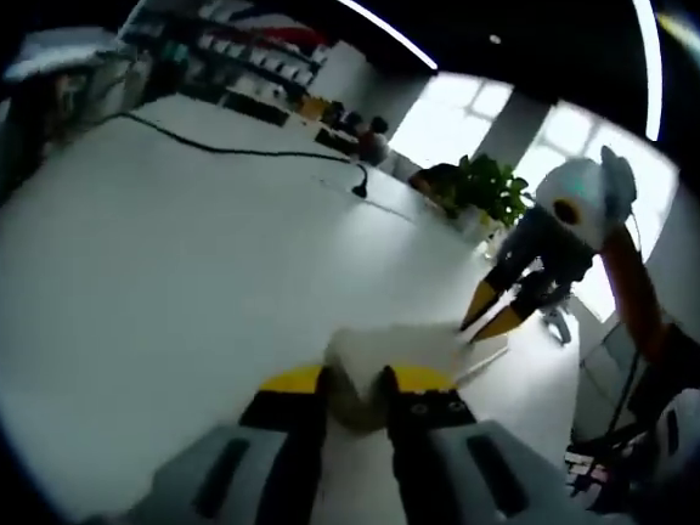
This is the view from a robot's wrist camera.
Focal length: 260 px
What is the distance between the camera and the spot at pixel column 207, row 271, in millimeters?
111 mm.
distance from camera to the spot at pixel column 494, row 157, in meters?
2.358 m.
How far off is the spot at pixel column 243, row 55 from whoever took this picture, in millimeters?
2890 mm.
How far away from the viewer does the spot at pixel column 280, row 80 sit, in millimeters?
3459 mm.
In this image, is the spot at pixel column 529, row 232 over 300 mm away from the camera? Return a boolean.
False
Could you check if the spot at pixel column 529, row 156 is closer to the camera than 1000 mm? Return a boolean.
False
